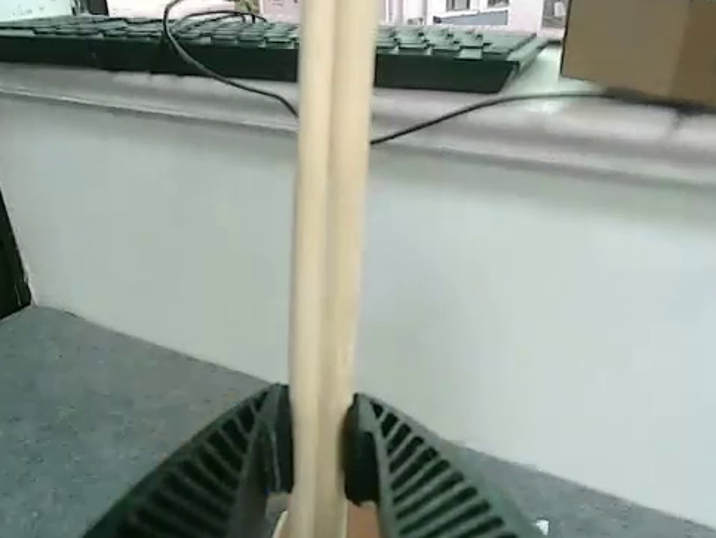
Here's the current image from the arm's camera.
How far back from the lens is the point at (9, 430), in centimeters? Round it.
The estimated depth of the point at (9, 430) from the camera is 60 cm.
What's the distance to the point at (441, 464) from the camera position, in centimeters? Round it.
The z-distance from the camera to the point at (441, 464) is 10 cm.
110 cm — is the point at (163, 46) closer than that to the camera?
Yes
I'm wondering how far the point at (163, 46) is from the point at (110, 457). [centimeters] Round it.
distance from the point at (110, 457) to the point at (163, 46) is roughly 33 cm
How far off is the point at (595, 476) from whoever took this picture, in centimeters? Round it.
The distance between the lens and the point at (595, 476) is 48 cm.
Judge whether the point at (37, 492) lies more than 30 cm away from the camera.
Yes
